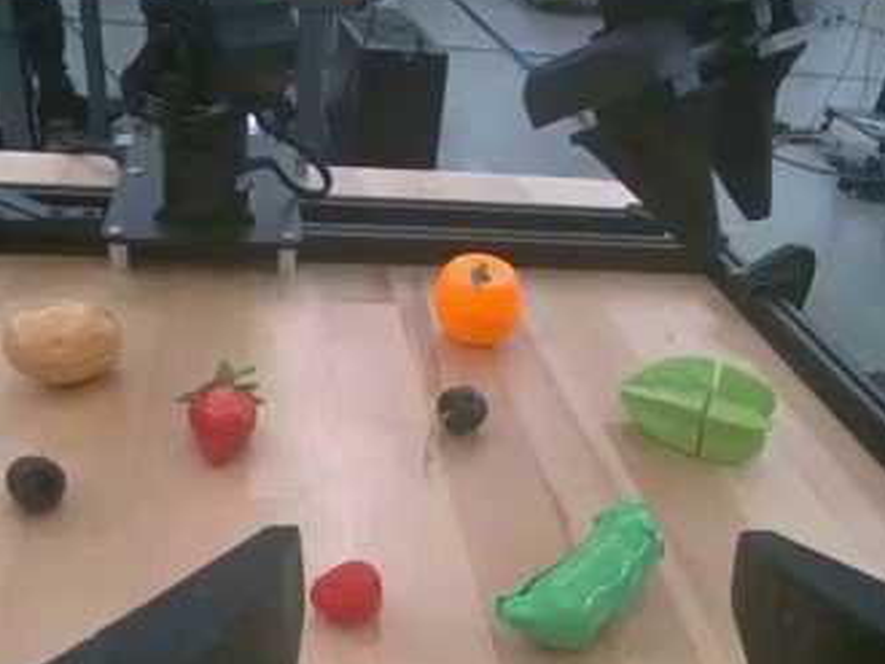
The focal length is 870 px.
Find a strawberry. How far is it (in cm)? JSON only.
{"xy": [221, 404], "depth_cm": 40.3}
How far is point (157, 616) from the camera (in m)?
0.08
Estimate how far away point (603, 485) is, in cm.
42.8
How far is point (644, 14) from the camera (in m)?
0.35
